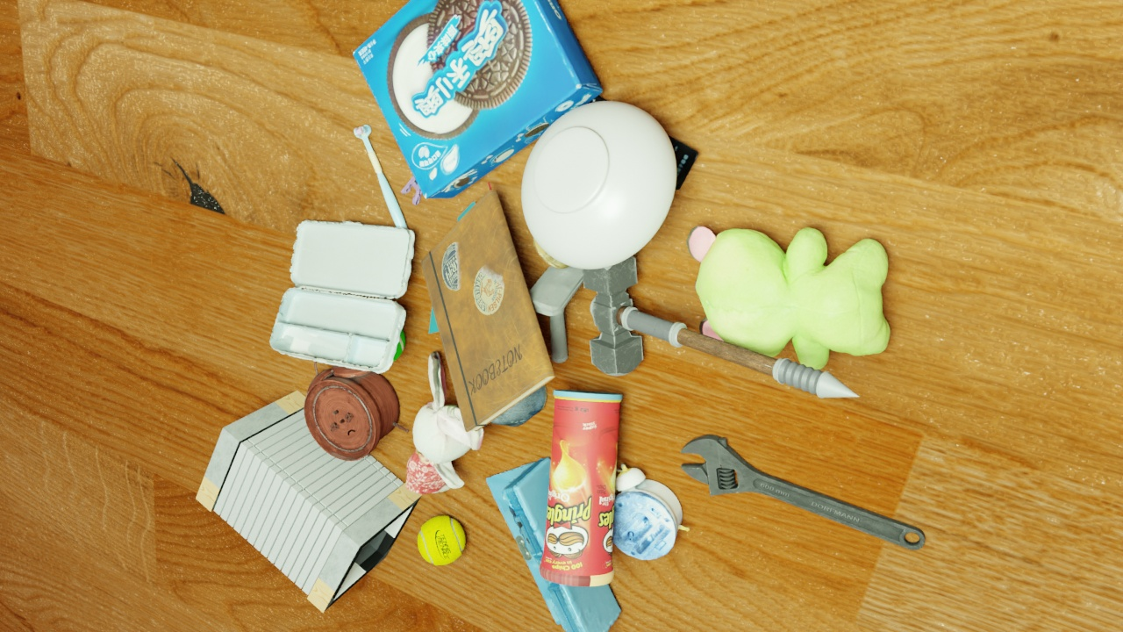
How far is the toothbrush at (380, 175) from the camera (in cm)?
101.4
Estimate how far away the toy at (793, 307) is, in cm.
80.5
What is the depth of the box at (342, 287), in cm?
103.9
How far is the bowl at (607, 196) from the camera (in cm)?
81.5
